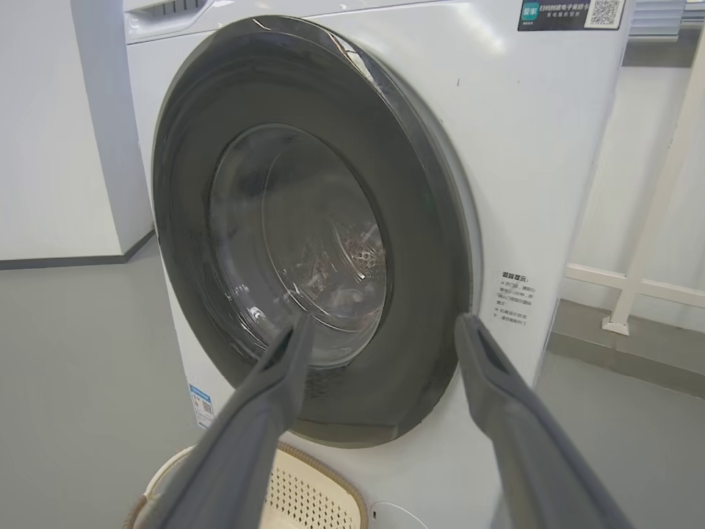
> Which object, the white railing located at (667,170) or point (90,346), has more distance to the camera?
Point (90,346).
> Check whether the distance from the camera to point (158,42) exceeds 90 cm. Write 1 for yes and 0 for no.
0
> Distance of point (90,346) relative to the white railing located at (667,170)?
About 154.2 cm.
> point (188,90) further than 67 cm from cam
Write 1 for yes and 0 for no.
0
> Camera-wise, point (228,350) or point (340,39), which is closer?
Point (340,39).
> Could you estimate how far point (594,408) is from the camera?
About 79.7 cm.
> Find the distance between point (643,382) and the camera.
About 88.4 cm.
